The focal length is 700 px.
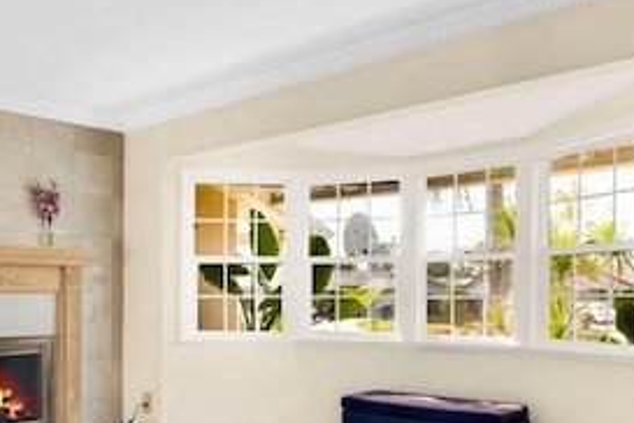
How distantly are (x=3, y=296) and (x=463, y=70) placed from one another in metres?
3.58

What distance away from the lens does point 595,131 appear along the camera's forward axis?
449 cm

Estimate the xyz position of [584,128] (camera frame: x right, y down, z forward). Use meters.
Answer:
(1.66, -0.49, 4.59)

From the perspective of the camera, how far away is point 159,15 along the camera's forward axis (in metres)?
3.87

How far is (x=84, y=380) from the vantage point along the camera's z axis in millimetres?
5421

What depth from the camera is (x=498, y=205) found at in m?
5.15

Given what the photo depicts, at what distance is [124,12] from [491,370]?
335 centimetres

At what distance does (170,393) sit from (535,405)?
8.94ft

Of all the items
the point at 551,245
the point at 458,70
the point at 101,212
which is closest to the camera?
the point at 458,70

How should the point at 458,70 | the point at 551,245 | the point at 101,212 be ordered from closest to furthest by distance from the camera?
1. the point at 458,70
2. the point at 551,245
3. the point at 101,212

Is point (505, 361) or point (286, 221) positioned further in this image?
point (286, 221)

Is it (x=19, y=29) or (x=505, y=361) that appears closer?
(x=19, y=29)

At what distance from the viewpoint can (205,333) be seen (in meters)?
5.56

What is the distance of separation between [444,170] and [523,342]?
1406 millimetres

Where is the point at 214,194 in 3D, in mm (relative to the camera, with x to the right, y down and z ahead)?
(-849, -123, 5784)

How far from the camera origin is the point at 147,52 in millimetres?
4415

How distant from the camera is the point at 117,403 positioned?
560 cm

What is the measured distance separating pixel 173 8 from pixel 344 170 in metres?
2.26

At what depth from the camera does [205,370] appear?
547 cm

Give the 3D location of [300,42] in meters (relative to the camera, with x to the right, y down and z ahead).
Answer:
(-0.11, -0.97, 4.27)

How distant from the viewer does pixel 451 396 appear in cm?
511

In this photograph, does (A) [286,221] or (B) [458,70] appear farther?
(A) [286,221]

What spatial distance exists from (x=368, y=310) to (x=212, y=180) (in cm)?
164
